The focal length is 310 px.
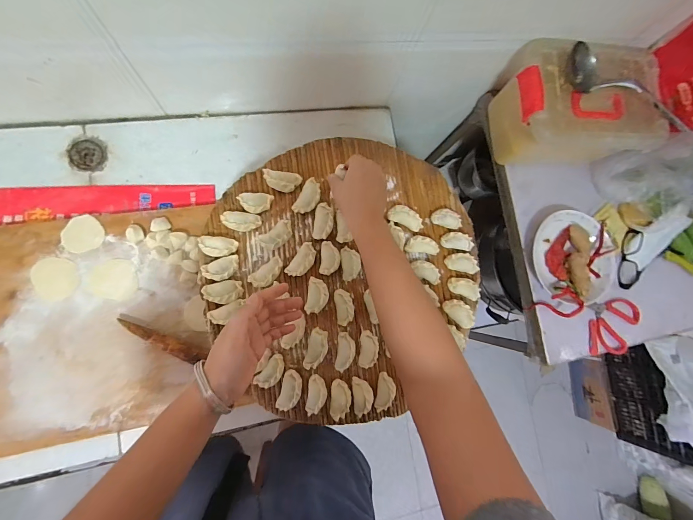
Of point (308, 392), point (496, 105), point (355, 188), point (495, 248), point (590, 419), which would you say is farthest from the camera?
point (590, 419)

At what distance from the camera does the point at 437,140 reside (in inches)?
36.71

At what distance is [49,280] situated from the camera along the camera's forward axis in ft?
1.701

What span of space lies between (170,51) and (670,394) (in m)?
1.631

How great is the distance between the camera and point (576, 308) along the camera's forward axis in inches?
24.83

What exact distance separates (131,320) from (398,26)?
2.291 feet

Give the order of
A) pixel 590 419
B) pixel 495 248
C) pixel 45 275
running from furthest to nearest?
pixel 590 419 → pixel 495 248 → pixel 45 275

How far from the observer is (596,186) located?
717mm

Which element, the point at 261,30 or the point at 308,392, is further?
the point at 261,30

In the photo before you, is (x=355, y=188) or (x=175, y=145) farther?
(x=175, y=145)

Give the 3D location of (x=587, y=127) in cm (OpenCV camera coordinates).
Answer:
(43.5, -23.8, 55.8)

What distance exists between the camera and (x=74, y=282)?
0.523 meters

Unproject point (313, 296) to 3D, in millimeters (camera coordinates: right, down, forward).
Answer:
(-52, 57, 478)

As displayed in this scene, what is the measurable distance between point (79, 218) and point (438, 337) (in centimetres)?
61.6

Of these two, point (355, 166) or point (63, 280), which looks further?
point (63, 280)

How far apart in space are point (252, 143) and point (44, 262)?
1.355ft

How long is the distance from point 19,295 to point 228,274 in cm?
36.7

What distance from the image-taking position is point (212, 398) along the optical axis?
0.303 metres

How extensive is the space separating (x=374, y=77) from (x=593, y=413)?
1703mm

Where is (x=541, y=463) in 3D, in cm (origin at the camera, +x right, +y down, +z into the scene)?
(90.6, 94.2, 143.6)

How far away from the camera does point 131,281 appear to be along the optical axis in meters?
0.542

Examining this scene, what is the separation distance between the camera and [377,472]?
1176 millimetres

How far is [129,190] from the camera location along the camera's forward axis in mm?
578
